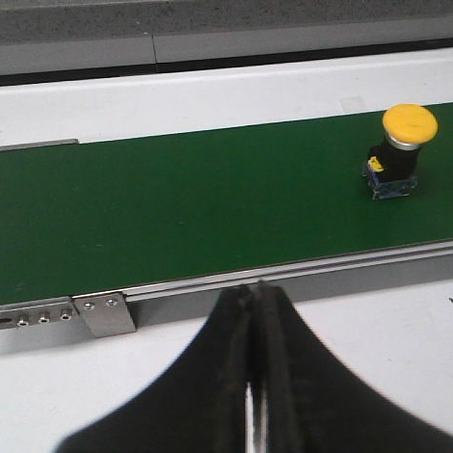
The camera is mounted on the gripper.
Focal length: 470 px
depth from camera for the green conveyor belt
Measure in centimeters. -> 37
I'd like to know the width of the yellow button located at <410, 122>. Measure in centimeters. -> 4
